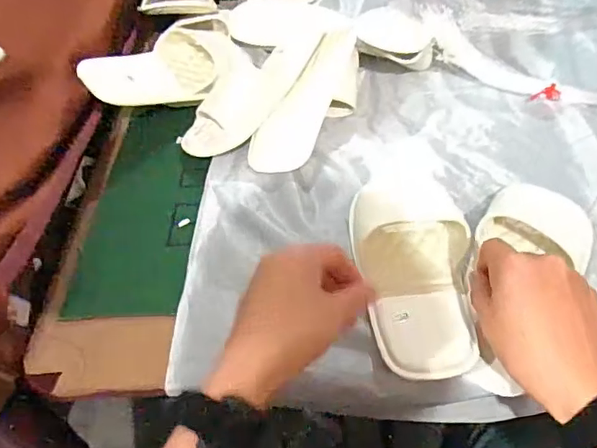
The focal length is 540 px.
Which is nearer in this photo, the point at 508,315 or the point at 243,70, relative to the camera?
the point at 508,315

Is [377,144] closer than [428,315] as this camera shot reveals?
No

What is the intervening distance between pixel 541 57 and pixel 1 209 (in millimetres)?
675

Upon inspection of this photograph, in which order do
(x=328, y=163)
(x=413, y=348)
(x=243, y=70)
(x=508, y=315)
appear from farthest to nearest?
1. (x=243, y=70)
2. (x=328, y=163)
3. (x=413, y=348)
4. (x=508, y=315)

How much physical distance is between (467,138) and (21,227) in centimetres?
47.0

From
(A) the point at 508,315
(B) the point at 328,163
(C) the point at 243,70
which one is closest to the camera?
(A) the point at 508,315

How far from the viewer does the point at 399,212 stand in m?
0.528

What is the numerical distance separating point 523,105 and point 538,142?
0.073 meters

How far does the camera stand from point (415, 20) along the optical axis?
682 mm

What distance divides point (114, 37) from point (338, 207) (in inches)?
14.98

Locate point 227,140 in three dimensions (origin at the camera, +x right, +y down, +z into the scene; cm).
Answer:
(-8.0, -9.3, 60.8)

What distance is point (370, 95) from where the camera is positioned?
0.690m

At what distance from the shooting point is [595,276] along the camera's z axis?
460 millimetres

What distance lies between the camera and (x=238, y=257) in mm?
503

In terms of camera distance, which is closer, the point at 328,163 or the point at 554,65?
the point at 328,163

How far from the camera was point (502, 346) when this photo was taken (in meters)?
0.357

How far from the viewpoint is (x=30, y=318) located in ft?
1.563

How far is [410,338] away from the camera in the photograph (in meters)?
0.418

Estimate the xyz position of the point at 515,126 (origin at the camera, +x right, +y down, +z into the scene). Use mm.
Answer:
(257, -116, 632)

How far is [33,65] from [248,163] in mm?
263

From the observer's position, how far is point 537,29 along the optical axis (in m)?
0.788

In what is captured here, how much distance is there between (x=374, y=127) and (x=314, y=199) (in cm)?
14.5

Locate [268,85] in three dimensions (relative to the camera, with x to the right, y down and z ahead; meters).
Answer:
(-0.034, -0.161, 0.629)
